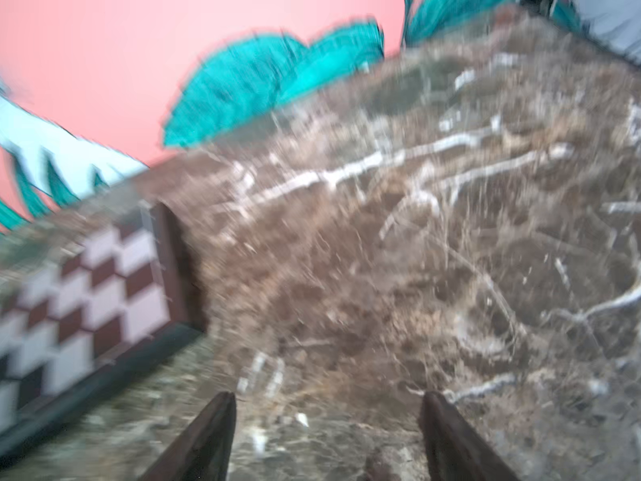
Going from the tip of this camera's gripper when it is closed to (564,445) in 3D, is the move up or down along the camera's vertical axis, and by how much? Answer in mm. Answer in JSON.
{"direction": "down", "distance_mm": 46}

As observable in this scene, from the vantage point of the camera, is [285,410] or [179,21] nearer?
[285,410]

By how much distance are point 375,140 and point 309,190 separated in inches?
3.38

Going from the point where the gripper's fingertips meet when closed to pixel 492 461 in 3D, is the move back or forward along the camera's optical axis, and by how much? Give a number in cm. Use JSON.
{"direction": "back", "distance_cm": 3.4}

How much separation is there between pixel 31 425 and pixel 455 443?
0.28 meters

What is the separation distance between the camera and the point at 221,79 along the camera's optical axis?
0.34 meters

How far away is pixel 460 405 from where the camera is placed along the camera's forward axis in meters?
0.15

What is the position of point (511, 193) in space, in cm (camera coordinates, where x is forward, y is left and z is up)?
(21.1, -15.1, 3.5)

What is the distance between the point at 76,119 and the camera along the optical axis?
1.096 feet

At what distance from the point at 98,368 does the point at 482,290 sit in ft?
0.91

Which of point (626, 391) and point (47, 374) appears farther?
point (47, 374)

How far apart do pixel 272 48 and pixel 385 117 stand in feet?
0.55

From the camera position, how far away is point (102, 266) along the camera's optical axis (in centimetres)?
24.8

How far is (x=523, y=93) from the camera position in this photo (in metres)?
0.26

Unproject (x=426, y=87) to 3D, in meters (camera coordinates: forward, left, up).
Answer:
(0.297, -0.117, 0.156)

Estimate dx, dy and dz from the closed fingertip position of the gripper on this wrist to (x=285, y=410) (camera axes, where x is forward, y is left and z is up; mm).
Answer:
(83, 26, -53)

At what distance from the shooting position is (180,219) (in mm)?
297

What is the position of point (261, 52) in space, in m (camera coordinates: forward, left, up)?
(0.335, 0.071, 0.213)

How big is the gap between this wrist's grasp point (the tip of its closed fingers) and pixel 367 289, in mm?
116

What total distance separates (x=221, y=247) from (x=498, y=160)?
0.851ft

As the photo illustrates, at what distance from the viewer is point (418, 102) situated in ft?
0.95

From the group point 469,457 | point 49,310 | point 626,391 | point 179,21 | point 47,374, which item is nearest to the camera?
point 469,457

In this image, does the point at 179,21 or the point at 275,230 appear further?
the point at 179,21

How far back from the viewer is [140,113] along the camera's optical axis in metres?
0.35

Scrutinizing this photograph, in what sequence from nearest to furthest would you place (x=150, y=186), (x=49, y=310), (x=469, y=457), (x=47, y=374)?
(x=469, y=457) < (x=47, y=374) < (x=49, y=310) < (x=150, y=186)

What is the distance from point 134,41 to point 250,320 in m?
0.31

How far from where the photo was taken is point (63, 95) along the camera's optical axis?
31.5 cm
